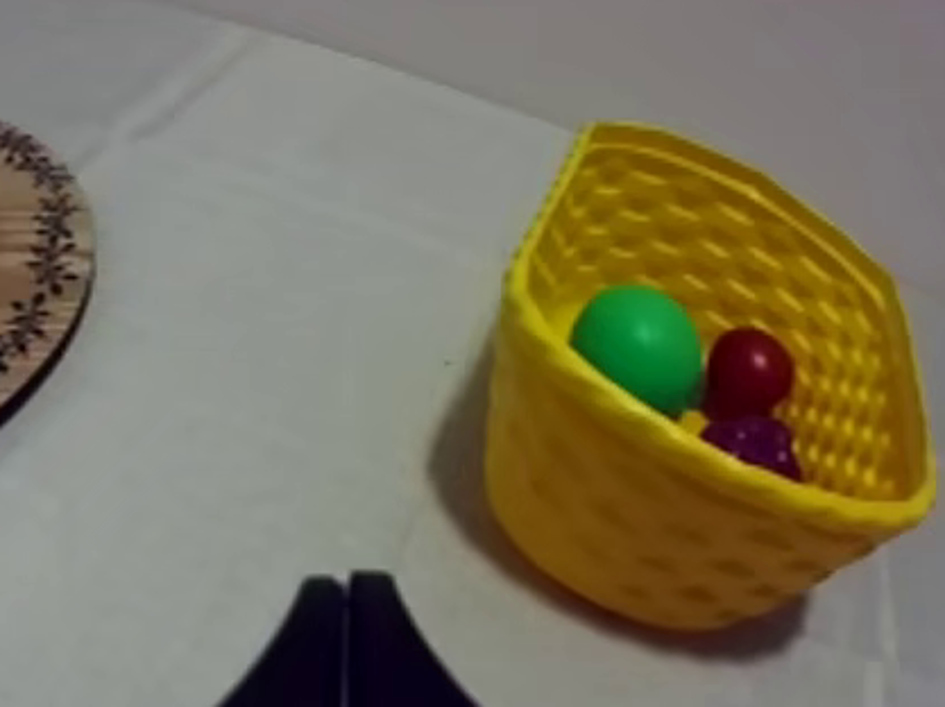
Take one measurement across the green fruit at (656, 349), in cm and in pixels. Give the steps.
True size ~ 6.3 cm
Opposite edges: (587, 303), (699, 378)
Size in the image = sqrt((699 - 587)**2 + (378 - 303)**2) = 135 px
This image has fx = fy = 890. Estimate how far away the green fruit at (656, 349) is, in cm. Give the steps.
Distance = focal length * true size / size in the image = 890 * 6.3 / 135 = 41.5 cm
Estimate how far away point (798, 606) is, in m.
0.35
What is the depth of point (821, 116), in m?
0.56
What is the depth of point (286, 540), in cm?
31.9
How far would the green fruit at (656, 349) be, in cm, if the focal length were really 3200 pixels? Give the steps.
Distance = focal length * true size / size in the image = 3200 * 6.3 / 135 = 149.3 cm
